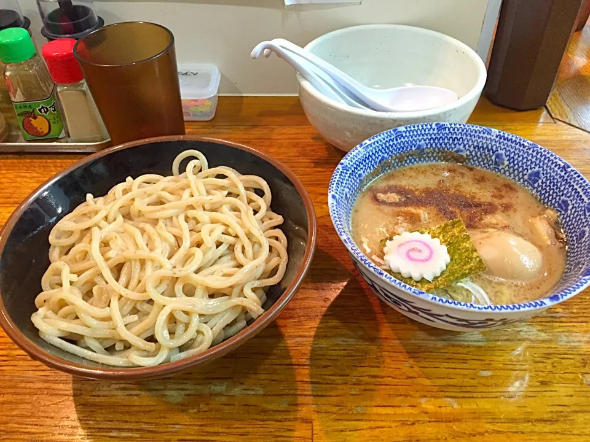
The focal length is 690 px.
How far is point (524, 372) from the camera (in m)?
0.430
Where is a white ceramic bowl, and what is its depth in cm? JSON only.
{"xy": [391, 70], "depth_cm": 62.3}
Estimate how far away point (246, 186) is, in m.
0.489
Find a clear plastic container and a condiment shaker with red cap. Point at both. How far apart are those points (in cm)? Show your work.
Clear plastic container: pixel (199, 91), depth ≈ 60.9 cm
Condiment shaker with red cap: pixel (73, 94), depth ≈ 54.8 cm
Gap in the image plane ≈ 9.3 cm
Depth gap = 60.9 - 54.8 = 6.1 cm
Straight-line distance = sqrt(gap in the image plane^2 + depth gap^2) = sqrt(9.3^2 + 6.1^2) = 11.1 cm
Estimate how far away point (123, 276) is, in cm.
43.6
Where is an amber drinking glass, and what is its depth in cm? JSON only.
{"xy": [133, 79], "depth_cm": 50.3}
